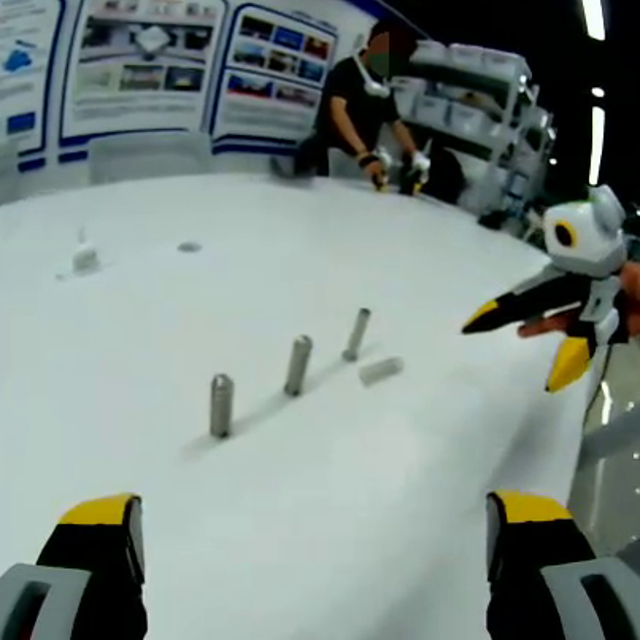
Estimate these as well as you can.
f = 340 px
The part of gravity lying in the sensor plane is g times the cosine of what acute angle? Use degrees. 31
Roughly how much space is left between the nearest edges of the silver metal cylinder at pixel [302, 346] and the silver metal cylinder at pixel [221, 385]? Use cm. 6.5
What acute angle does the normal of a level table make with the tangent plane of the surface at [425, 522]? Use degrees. 90
